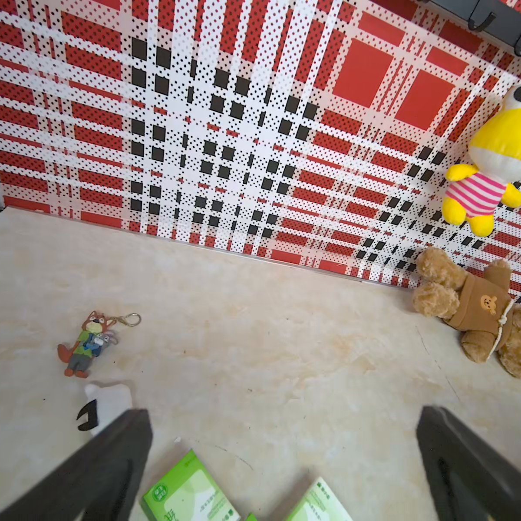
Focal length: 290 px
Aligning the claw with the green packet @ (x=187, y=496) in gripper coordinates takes 84 millimetres left and 209 millimetres down.
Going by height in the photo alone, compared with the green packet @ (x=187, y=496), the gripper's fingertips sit higher.
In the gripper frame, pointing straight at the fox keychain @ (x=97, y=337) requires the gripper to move down.
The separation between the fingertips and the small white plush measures 283 millimetres.
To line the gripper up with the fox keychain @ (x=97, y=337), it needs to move 221 millimetres left.
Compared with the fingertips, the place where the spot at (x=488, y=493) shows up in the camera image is lower.
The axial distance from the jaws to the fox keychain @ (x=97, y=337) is 210 millimetres.
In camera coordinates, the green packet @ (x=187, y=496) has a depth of 261 millimetres.
